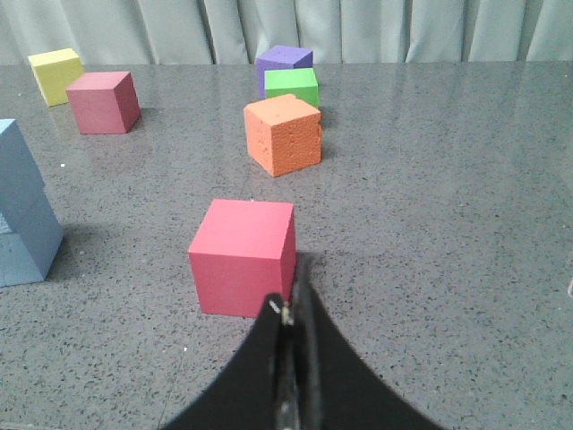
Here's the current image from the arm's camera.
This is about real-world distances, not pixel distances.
**What is the distance between pixel column 46, row 209 and pixel column 433, row 51, measured point to point?**
Somewhere around 24.2 inches.

**camera to pixel column 29, row 273 distance pls**
That's 13.7 inches.

**Along the camera's viewing axis, how much farther is pixel column 433, row 51 than pixel column 46, row 209?**
13.7 inches.

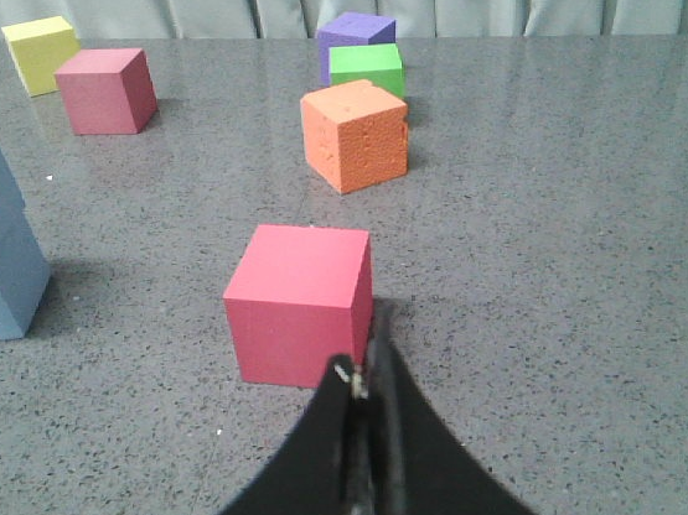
**What is the distance between pixel column 113, row 193 and pixel column 387, row 320, measured point to point?**
Somewhere around 10.4 inches.

**camera to pixel column 387, row 320 distance pls**
That's 13.3 inches.

**Along the camera's viewing axis, how much farther is pixel column 496, row 15 than pixel column 138, row 451?**
16.4 inches.

